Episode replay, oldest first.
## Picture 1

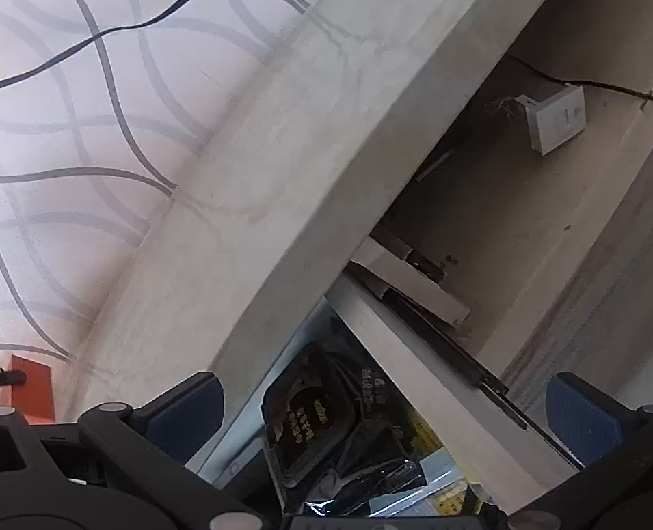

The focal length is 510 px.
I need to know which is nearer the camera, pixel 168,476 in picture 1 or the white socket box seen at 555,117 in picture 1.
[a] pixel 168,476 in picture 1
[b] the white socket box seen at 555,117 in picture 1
[a]
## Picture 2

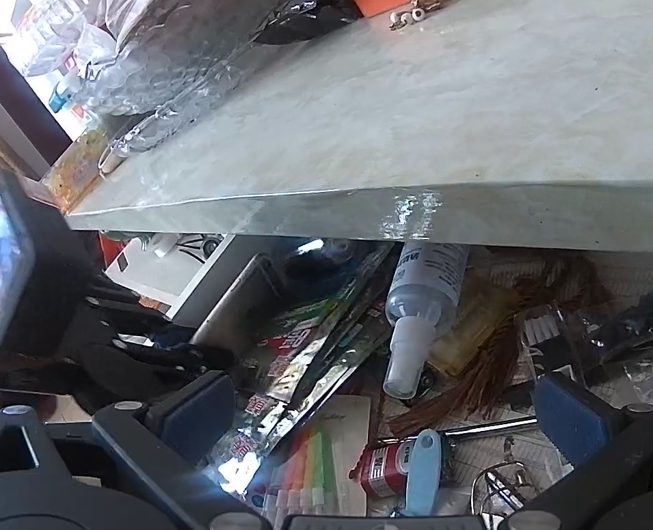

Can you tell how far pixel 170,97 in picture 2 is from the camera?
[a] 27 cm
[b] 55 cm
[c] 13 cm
[b]
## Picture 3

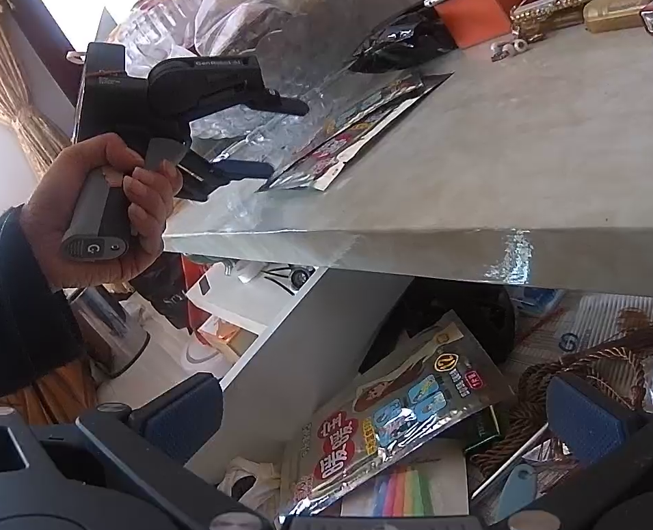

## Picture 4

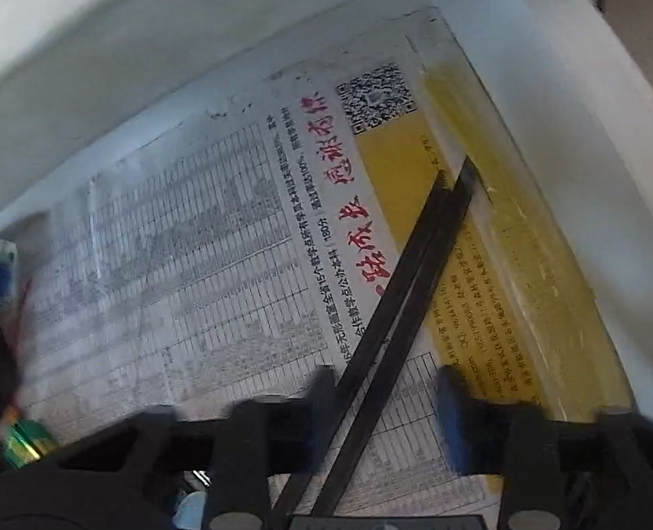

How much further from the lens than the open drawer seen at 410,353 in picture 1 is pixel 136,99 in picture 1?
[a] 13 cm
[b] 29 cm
[b]
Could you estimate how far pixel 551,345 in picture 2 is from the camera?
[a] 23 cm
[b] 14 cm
[a]
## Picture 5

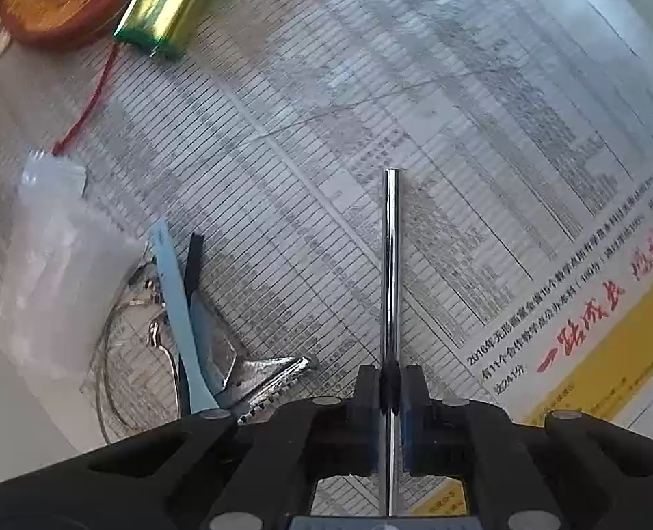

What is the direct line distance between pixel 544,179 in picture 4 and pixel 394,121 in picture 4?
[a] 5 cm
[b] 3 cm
[a]
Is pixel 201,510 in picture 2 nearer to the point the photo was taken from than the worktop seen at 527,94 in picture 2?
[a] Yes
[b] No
[a]
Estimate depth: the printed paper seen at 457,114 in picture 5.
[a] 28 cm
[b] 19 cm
[b]
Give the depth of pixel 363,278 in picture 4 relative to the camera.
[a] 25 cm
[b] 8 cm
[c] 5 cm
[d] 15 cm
[d]
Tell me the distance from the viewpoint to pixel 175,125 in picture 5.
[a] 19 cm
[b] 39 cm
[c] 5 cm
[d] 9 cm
[a]
